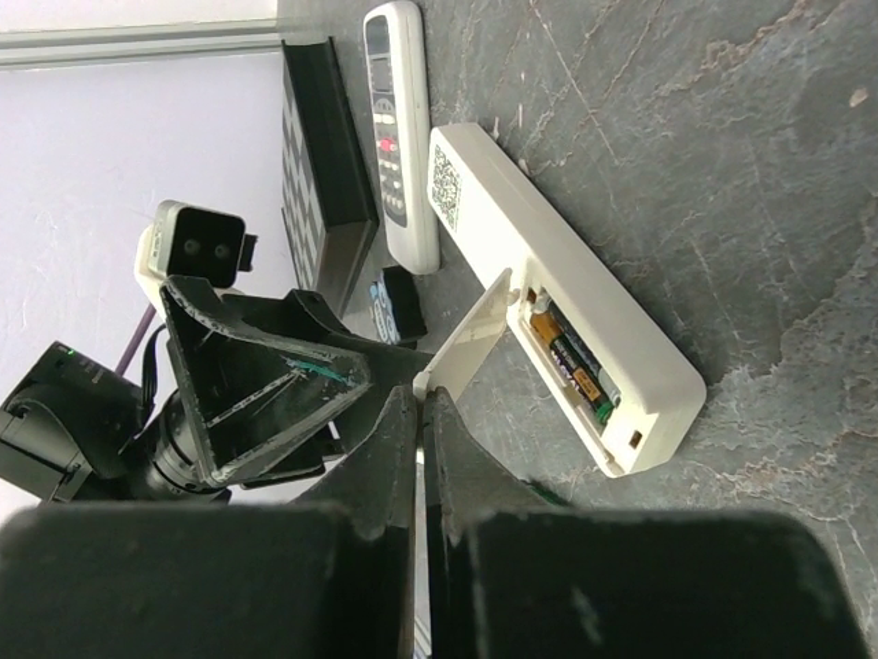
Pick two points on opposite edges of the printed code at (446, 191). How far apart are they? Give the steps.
Actual size ~ 2.6 cm
Edges: (446, 157), (446, 223)
Size in pixels = 223 - 157 = 66 px
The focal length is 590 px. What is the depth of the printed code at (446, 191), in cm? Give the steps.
Distance from the camera = focal length * actual size / size in pixels = 590 * 2.6 / 66 = 23.2 cm
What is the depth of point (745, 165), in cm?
12.4
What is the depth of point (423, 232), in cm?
30.8
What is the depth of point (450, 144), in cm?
22.2
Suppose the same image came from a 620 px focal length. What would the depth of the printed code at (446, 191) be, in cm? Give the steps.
Distance from the camera = focal length * actual size / size in pixels = 620 * 2.6 / 66 = 24.4 cm
